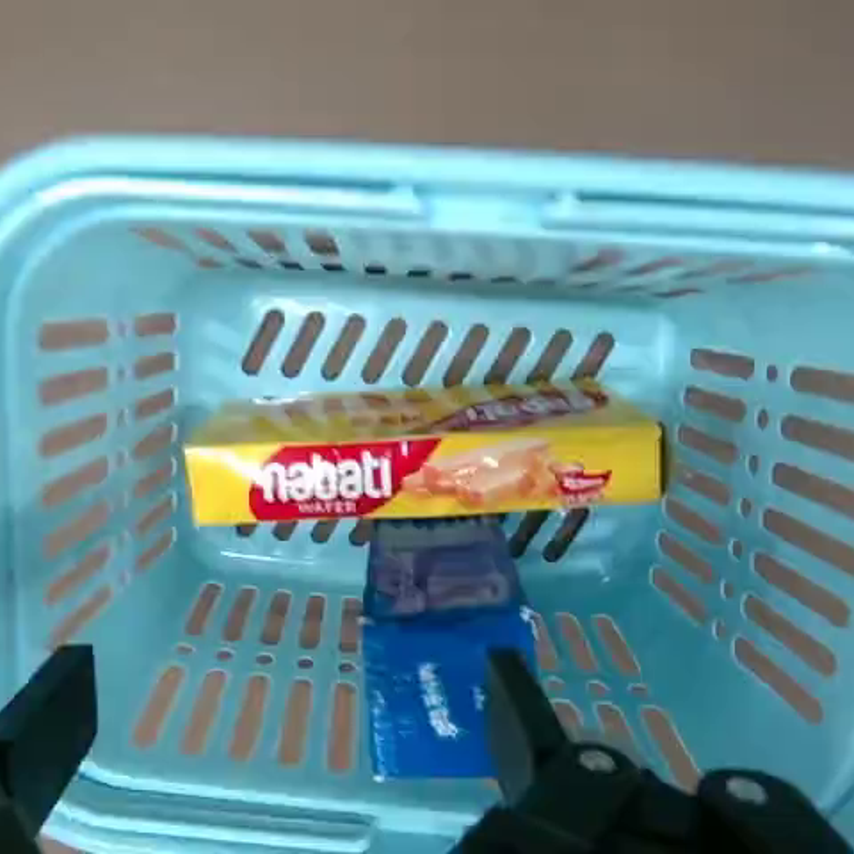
Is the long yellow box at (426, 472) rightward of where the gripper currently is? Write 1 for yes and 0 for no.
Answer: 1
depth from camera for the blue packet at (443, 684)
Answer: About 21.8 cm.
Does the blue packet at (443, 684) lie left or right of the jaws?
Answer: Right.
Does the TCP fall short of the long yellow box at (426, 472) after 30 cm along its heading? Write 1 for yes and 0 for no.
Answer: 0
Vertical misalignment, gripper frame, to the long yellow box at (426, 472): how much and which way?
Answer: Up by 1.9 cm.
